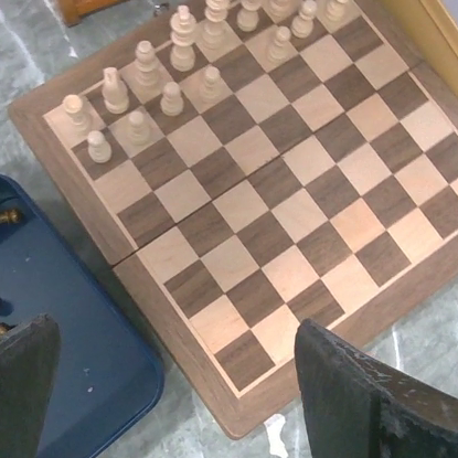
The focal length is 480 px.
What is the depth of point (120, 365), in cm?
34.1
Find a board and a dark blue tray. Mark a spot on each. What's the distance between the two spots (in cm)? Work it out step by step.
Board: pixel (308, 199), depth: about 34.4 cm
Dark blue tray: pixel (16, 262), depth: about 35.0 cm
Gap in the image plane: about 21.8 cm
Depth gap = 35.0 - 34.4 = 0.6 cm
Distance = sqrt(gap in the image plane^2 + depth gap^2) = sqrt(21.8^2 + 0.6^2) = 21.8 cm
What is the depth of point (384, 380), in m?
0.093
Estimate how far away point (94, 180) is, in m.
0.339
